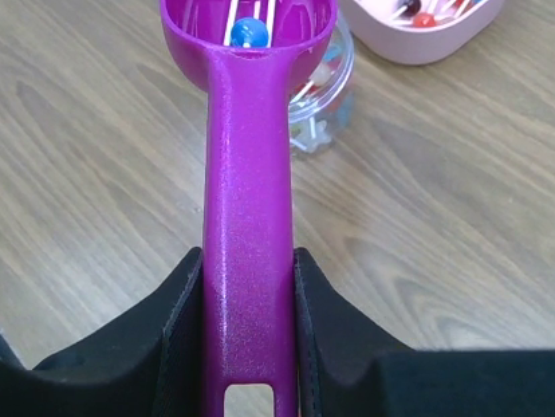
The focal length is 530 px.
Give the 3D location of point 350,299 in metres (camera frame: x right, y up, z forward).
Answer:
(0.040, -0.050, 0.293)

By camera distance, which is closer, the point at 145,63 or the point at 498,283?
the point at 498,283

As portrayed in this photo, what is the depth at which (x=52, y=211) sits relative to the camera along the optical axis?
339 millimetres

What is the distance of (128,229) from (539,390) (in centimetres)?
31.3

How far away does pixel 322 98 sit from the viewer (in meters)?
0.283

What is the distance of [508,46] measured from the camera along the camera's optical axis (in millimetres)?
324

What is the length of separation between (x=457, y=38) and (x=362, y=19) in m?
0.057

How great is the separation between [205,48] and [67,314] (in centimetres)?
22.6

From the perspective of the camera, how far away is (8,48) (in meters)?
0.386

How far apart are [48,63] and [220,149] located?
0.298m

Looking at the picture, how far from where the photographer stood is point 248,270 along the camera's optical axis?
4.87 inches

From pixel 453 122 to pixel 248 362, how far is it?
9.60 inches

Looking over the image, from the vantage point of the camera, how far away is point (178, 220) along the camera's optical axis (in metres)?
0.323

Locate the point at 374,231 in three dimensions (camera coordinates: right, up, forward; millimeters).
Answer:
(56, -13, 303)

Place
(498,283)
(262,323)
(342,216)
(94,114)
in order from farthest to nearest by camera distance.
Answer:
1. (94,114)
2. (342,216)
3. (498,283)
4. (262,323)

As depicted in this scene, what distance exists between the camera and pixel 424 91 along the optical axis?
1.063 feet

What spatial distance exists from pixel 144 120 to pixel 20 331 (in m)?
0.153

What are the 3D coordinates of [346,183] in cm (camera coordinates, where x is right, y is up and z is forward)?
(4.1, 1.5, 31.4)

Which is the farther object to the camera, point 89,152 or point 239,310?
point 89,152

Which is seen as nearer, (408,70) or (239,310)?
(239,310)

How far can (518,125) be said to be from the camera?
30.8 cm

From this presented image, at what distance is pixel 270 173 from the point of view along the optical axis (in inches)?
5.26

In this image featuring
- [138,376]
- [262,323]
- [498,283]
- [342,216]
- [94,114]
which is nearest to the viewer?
[138,376]
